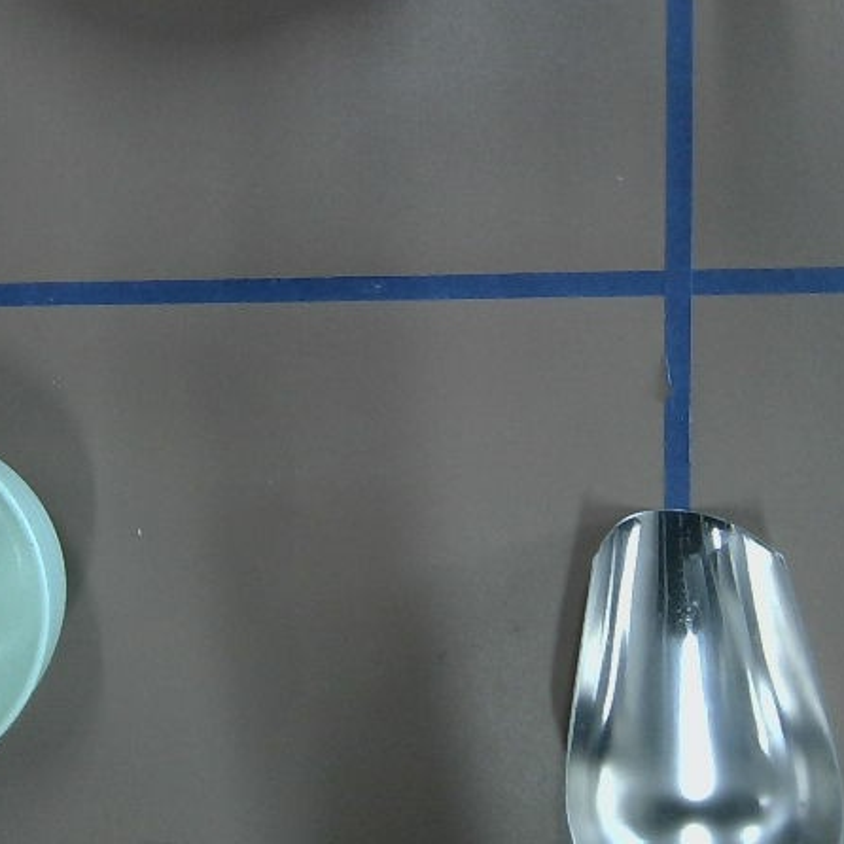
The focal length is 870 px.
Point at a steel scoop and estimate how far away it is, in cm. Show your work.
Location: (703, 695)
Endpoints: (576, 676), (818, 676)
Apparent size = 818 - 576 = 242 px
Real size ≈ 9.0 cm
Distance = focal length * real size / apparent size = 870 * 9.0 / 242 = 32.4 cm
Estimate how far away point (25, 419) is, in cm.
37.7
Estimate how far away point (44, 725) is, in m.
0.379
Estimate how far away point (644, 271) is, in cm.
34.6
